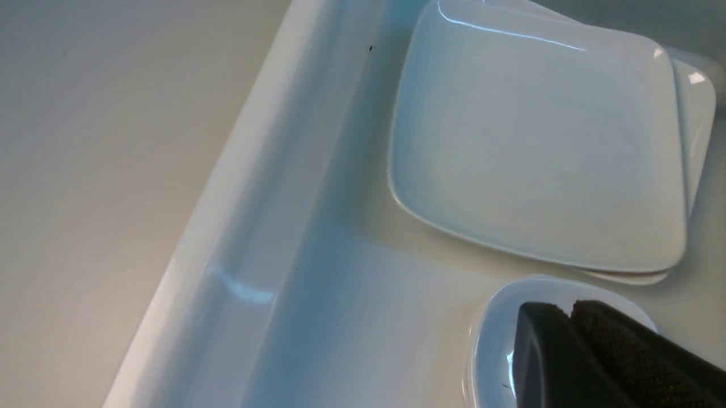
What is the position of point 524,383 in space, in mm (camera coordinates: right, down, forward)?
(34, 38, 111)

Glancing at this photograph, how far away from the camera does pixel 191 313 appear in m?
0.251

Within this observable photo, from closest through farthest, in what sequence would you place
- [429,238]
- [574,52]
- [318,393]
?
[318,393]
[429,238]
[574,52]

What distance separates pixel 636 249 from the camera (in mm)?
404

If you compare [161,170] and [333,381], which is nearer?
[333,381]

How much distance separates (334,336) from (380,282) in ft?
0.175

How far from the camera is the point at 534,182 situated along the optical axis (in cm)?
42.9

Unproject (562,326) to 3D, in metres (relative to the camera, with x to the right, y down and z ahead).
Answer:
(0.039, 0.023, 0.103)

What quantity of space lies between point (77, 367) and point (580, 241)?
0.385 metres

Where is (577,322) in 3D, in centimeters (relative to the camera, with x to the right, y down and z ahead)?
(4.4, 2.3, 10.7)

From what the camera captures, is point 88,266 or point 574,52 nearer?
point 88,266

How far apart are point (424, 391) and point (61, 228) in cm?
30.5

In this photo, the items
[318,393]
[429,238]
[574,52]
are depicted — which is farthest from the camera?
[574,52]

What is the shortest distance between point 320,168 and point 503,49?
206 mm

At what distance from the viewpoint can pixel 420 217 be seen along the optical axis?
1.359ft

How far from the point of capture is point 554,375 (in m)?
0.091

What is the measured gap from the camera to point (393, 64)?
0.483m

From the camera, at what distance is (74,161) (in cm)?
43.0

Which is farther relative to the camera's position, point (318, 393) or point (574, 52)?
point (574, 52)

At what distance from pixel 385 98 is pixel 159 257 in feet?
0.773

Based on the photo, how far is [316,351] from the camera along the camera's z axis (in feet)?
1.202

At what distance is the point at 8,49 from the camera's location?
1.566 ft

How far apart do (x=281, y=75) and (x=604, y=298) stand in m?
0.268
